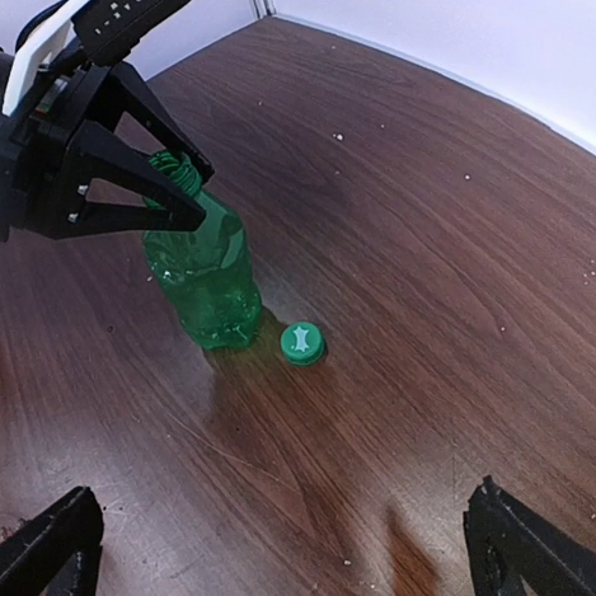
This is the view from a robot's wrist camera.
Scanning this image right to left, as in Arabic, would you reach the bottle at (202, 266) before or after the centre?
after
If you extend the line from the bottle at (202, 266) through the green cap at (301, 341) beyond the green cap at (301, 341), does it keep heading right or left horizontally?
right
